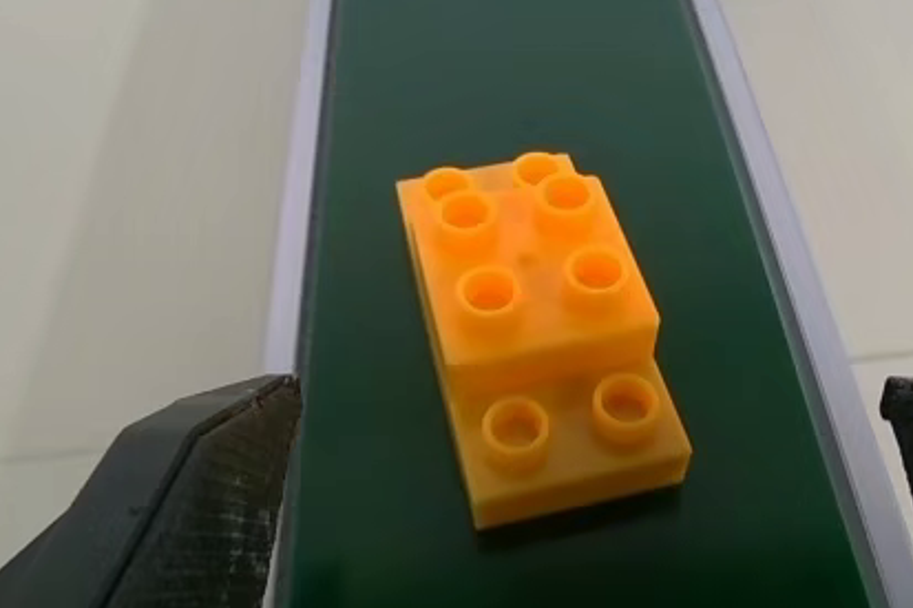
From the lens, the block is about 0.113 m away.
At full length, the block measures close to 0.052 m.
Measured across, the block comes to 0.029 m.
